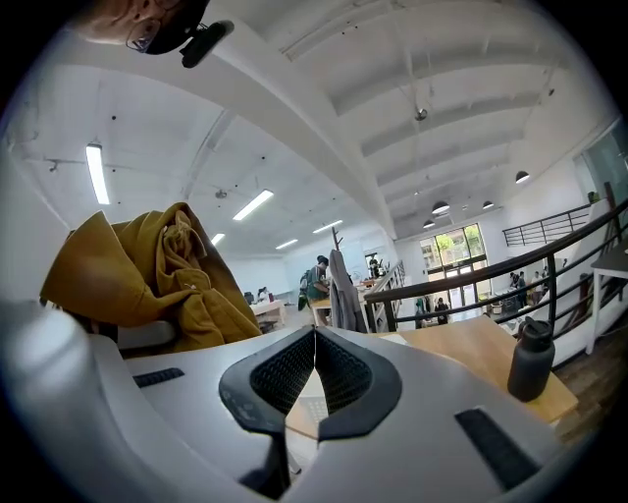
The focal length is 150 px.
What's farther from the viewpoint: the spot at pixel x=437, y=208 or the spot at pixel x=357, y=250?

the spot at pixel x=357, y=250

What's the depth to the spot at pixel x=296, y=262?

about 6.70 m

Find the distance between the spot at pixel x=385, y=291 and the camera.

about 1.06 m

In this picture, how far from the camera is the spot at pixel x=342, y=211?

about 5.75 m

Judging by depth only, is the spot at pixel x=230, y=185 nearer to the viewer than the spot at pixel x=407, y=242? True or false?

true

